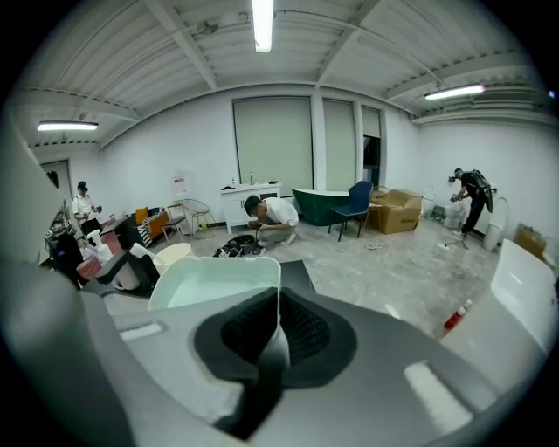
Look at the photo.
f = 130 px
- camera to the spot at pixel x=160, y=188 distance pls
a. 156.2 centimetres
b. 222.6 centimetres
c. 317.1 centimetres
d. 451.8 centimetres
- b
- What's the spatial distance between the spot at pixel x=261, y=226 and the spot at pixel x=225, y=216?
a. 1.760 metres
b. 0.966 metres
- b
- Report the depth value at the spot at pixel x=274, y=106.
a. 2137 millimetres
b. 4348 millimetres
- a
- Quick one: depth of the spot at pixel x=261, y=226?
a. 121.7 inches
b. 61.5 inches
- b
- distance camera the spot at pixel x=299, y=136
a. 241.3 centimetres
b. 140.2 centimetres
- a
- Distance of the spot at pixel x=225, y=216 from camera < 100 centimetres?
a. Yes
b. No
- b
